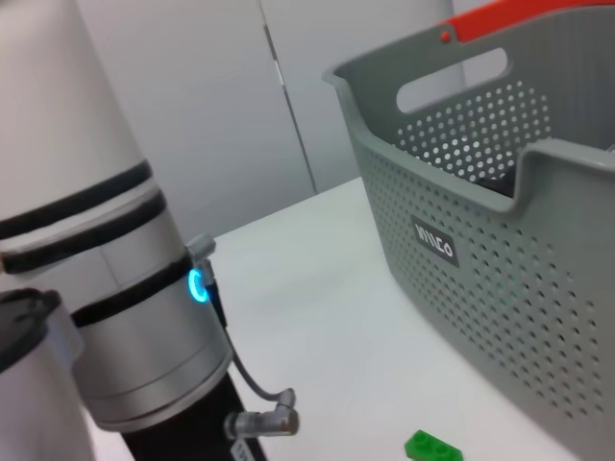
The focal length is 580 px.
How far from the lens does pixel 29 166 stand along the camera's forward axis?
8.29 inches

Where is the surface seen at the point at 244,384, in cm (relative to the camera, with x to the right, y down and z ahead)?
(-5.5, 12.1, 46.6)

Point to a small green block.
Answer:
(432,448)

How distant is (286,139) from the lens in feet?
2.689

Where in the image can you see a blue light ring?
(195,285)

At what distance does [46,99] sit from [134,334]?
0.096 metres

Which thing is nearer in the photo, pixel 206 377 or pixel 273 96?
pixel 206 377

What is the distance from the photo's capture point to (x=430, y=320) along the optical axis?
0.449 metres

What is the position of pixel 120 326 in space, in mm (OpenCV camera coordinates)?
(-77, 37, 234)

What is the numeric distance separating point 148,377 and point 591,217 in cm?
18.6

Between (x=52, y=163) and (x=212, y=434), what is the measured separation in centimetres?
13.6

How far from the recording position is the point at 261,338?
51.3cm

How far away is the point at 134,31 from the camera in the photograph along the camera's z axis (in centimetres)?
71.5

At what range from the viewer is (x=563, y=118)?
1.804 ft

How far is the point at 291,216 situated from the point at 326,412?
34.4cm

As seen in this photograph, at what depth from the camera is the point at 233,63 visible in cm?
75.7

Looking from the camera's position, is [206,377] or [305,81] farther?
[305,81]

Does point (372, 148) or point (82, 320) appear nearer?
point (82, 320)

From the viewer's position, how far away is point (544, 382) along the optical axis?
1.021 feet
